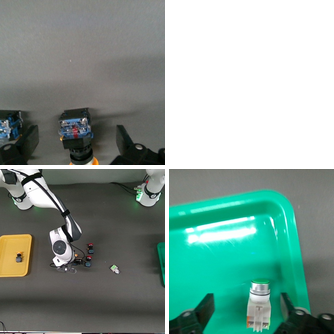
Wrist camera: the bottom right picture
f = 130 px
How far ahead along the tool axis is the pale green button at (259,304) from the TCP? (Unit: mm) 7mm
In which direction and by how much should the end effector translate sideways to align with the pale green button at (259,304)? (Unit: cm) 1.5cm right
